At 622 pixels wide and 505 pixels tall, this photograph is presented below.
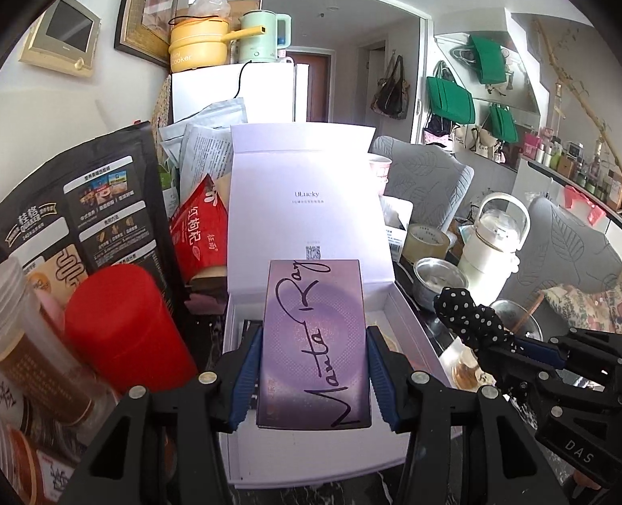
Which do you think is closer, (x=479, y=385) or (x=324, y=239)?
(x=479, y=385)

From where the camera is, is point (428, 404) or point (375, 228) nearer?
point (428, 404)

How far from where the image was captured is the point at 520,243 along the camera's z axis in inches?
11.59

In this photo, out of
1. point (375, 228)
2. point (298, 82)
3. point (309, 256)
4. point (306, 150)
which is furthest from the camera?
point (298, 82)

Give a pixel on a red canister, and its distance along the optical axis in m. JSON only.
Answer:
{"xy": [123, 332], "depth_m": 0.136}

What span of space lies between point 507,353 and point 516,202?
0.985 ft

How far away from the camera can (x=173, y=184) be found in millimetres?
462

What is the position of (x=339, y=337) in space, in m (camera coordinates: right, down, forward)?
(0.013, 0.040, 0.110)

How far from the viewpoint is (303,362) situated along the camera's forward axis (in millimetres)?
103

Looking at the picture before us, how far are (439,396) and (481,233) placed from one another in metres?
0.359

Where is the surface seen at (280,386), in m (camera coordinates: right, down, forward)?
(-0.013, 0.059, 0.096)

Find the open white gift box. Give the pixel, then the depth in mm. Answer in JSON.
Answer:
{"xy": [409, 316], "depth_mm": 285}

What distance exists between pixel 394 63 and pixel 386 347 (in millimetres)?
2509

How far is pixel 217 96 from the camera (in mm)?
703

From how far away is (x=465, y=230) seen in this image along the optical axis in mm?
1631

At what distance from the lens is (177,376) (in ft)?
0.630

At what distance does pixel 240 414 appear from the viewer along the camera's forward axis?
0.069m

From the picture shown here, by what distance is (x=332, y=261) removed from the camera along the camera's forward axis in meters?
0.137

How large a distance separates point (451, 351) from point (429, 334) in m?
0.045
